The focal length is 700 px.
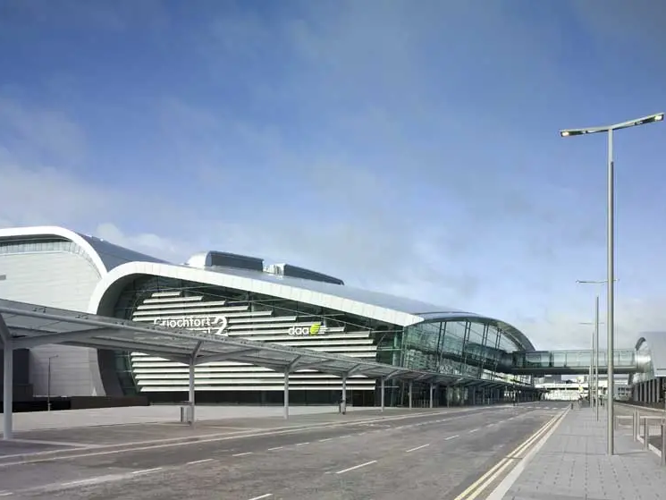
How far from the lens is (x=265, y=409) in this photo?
67569 mm

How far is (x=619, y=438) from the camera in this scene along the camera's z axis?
1162 inches

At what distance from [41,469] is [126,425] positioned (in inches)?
713

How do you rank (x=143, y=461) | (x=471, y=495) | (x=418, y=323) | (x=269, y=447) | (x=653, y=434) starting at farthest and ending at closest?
(x=418, y=323) → (x=653, y=434) → (x=269, y=447) → (x=143, y=461) → (x=471, y=495)

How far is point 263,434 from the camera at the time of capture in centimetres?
3150

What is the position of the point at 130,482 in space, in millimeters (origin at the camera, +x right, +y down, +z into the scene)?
(-4413, 5058, 15220)

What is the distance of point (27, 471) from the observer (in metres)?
17.1

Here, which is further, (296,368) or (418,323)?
(418,323)

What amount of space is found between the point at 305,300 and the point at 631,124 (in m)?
56.6

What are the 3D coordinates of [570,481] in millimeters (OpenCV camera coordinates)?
(5172, 5041, 15308)

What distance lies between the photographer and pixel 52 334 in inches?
1088

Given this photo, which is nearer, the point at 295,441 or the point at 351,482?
the point at 351,482

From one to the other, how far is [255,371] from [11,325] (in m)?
53.5

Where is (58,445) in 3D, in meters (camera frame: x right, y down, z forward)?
(-9.01, 6.43, 22.96)

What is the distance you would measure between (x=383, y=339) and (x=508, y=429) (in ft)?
121

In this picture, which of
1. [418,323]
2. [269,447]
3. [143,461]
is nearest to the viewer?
[143,461]

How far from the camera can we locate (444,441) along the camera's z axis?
2851 centimetres

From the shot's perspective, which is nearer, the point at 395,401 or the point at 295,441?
the point at 295,441

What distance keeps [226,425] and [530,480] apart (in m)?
23.9

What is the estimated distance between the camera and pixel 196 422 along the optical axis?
127 ft

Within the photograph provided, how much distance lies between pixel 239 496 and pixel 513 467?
28.2ft

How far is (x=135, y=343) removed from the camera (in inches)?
1321

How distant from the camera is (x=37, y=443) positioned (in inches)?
944
